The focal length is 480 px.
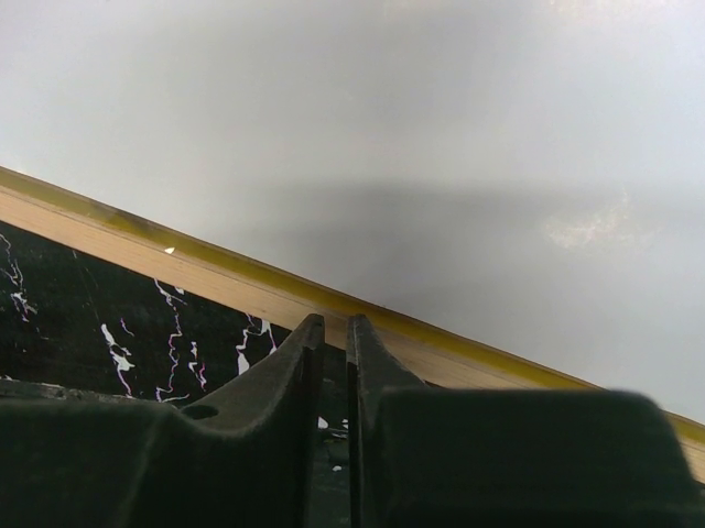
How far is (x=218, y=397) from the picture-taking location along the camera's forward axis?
3.27 inches

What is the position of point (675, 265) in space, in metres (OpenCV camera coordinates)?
(0.087, 0.000, 0.126)

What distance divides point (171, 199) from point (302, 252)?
0.146 feet

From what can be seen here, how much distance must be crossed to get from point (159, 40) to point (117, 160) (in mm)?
39

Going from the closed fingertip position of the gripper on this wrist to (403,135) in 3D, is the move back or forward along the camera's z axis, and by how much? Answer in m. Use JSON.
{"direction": "back", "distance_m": 0.022}

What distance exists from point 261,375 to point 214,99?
82 mm

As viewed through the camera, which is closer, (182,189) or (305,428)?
(305,428)

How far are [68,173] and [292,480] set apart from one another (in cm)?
12.4

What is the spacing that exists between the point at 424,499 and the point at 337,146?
11.2 cm

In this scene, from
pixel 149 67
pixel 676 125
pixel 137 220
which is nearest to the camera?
pixel 676 125

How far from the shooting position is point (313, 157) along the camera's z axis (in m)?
0.14

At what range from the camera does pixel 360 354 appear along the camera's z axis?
0.11m

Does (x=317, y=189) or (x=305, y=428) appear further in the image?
(x=317, y=189)

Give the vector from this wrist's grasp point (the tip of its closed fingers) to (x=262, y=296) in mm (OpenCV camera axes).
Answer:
(-23, -9, 7)

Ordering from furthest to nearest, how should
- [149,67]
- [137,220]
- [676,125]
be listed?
[137,220] → [149,67] → [676,125]

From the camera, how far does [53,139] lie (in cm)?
15.0

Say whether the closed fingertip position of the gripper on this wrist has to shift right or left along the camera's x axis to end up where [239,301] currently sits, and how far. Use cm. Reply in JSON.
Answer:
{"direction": "left", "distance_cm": 3.1}

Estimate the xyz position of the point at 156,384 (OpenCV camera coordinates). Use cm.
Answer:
(-9.1, 5.6, 22.2)

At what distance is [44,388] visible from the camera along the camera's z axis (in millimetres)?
246

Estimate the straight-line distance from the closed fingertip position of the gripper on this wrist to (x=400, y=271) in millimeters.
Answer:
27

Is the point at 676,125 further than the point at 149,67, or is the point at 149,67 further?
the point at 149,67

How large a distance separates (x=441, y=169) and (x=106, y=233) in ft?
0.36

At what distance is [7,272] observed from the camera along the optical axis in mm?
210

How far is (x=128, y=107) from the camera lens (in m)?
0.14

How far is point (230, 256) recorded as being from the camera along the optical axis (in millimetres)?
156

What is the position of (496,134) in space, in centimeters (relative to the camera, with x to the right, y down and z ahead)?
(3.7, -3.3, 12.2)

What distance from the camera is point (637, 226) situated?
12.4cm
